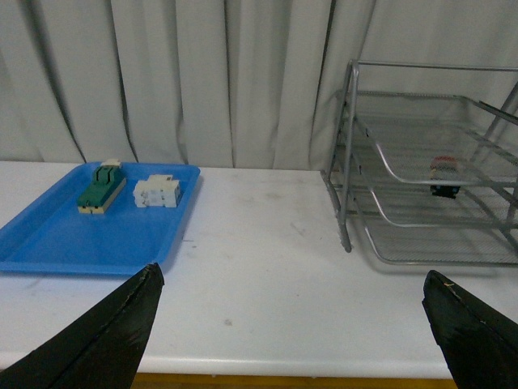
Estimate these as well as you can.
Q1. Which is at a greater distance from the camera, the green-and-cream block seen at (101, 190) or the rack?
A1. the green-and-cream block

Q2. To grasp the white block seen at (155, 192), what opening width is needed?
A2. 8.4 centimeters

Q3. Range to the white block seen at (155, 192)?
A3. 59.4 centimeters

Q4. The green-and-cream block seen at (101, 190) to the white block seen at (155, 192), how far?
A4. 10.6 centimeters

